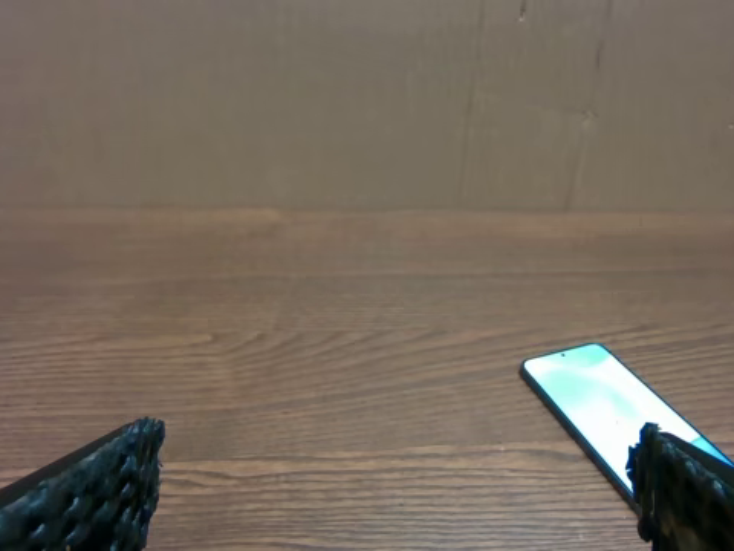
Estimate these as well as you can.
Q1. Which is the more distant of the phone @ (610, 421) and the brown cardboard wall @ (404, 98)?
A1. The brown cardboard wall

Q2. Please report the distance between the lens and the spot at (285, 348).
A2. 38.6 cm

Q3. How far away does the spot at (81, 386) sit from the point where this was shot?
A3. 34.9 cm

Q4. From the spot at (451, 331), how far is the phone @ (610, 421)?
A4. 13.9 cm

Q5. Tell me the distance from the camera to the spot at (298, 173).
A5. 59.7 cm

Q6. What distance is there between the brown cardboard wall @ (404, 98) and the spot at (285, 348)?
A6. 32.8 cm

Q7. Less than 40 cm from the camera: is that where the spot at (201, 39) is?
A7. No

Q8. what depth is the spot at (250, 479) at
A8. 28.6 cm

